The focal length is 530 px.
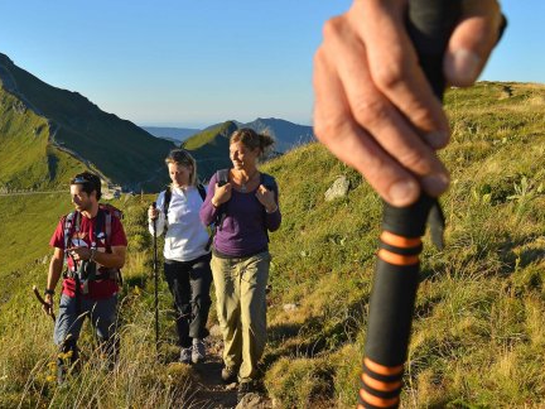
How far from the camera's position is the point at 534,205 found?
269 inches

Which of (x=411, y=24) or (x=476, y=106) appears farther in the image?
(x=476, y=106)

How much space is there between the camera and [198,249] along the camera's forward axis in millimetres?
6531

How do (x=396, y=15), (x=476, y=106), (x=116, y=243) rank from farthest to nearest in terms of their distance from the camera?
(x=476, y=106) > (x=116, y=243) > (x=396, y=15)

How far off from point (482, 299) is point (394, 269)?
13.5 feet

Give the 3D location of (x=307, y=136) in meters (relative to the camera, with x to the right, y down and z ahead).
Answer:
(1.14, -2.29, 18.19)

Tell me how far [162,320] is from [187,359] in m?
1.27

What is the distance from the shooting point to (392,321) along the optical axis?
119 centimetres

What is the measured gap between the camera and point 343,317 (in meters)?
5.90

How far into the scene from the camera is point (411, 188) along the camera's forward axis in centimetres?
107

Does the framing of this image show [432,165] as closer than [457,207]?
Yes

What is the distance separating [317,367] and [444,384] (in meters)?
1.31

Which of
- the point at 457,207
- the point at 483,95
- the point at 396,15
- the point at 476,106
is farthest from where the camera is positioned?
the point at 483,95

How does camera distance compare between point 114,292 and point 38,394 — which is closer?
point 38,394

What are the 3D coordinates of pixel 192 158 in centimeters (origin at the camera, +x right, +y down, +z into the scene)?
(-106, -60, 691)

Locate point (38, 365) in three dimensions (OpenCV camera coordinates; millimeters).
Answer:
(-2206, 1516, 4826)

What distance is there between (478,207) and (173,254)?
411 cm

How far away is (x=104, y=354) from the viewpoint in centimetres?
520

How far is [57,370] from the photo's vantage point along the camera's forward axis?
15.9 ft

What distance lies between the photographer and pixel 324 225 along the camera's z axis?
33.6ft

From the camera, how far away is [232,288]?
5.61 m

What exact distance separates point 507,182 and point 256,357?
4768mm

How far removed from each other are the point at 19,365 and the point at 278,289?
151 inches
